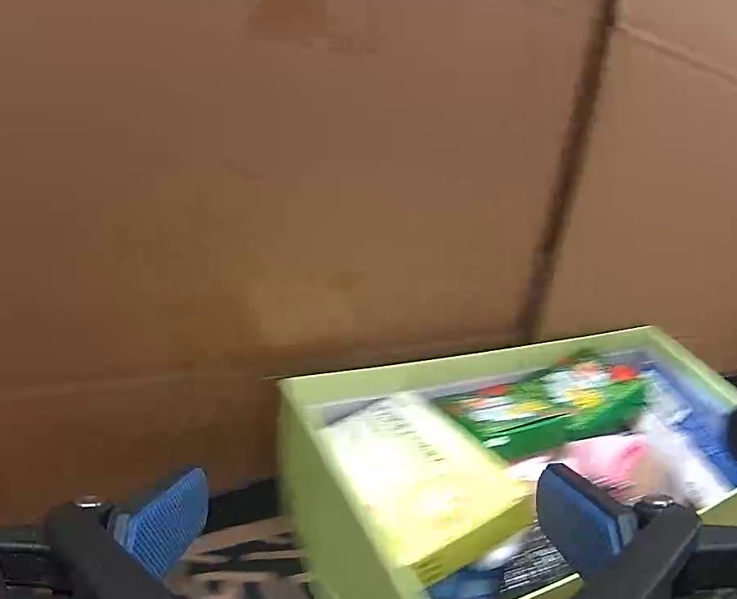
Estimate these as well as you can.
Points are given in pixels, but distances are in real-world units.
[request] Say how far pixel [615, 300] is from pixel [65, 329]. Answer in a sentence.
[reply] Pixel [65, 329] lies at a distance from pixel [615, 300] of about 362 millimeters.
[request] Pixel [147, 587] is how far from pixel [195, 36]? Answer in a sentence.
[reply] Measured point to point, pixel [195, 36] and pixel [147, 587] are 225 millimeters apart.
[request] Estimate the distance from the camera to pixel [238, 583]. Answer in a sentence.
[reply] Judging by eye, pixel [238, 583] is 277 millimeters from the camera.
[request] I'm trying to figure out how much farther back pixel [615, 300] is than pixel [65, 329]. Any idea? Answer in a sentence.
[reply] The depth of pixel [615, 300] minus the depth of pixel [65, 329] comes out to 160 millimeters.
[request] Depth of pixel [323, 320] from the viewer? Answer in a sentence.
[reply] From the viewpoint of this photo, pixel [323, 320] is 327 millimeters away.
[request] Say the depth of pixel [147, 587]. Answer in a sentence.
[reply] The camera sees pixel [147, 587] at a depth of 70 millimeters.
